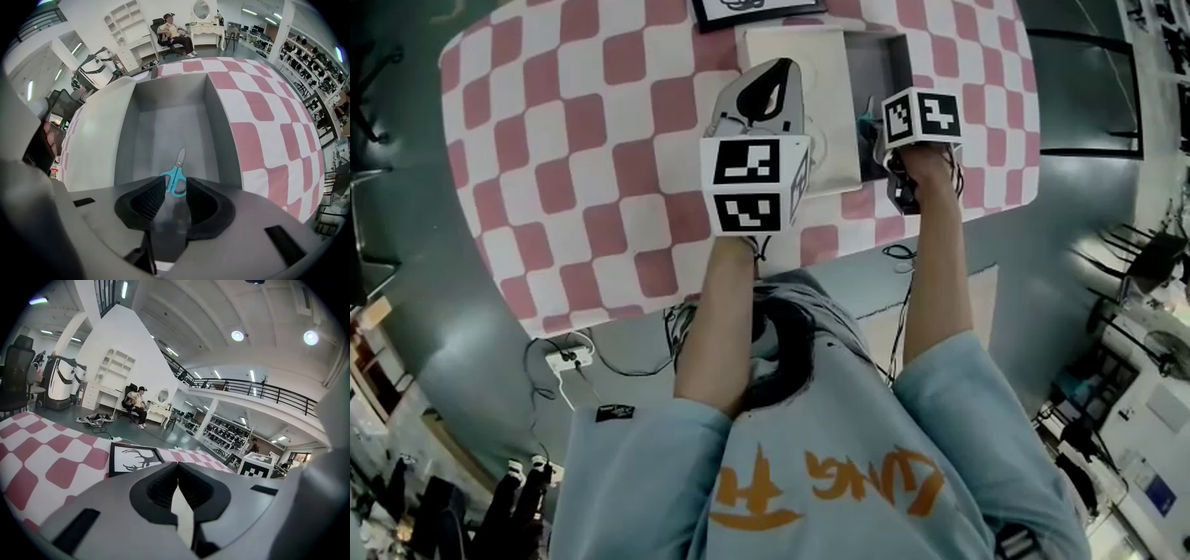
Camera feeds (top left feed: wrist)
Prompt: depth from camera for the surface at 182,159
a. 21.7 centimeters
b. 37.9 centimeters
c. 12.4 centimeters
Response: c

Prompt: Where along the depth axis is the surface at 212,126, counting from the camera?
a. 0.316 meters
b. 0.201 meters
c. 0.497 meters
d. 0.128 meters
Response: d

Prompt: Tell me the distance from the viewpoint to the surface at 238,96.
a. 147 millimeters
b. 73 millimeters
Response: a

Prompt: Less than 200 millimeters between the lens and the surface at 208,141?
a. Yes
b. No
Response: a

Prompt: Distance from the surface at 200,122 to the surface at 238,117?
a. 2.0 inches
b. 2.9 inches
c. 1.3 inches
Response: b

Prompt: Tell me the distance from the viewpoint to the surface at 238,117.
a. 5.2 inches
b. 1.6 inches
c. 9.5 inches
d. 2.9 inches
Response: a

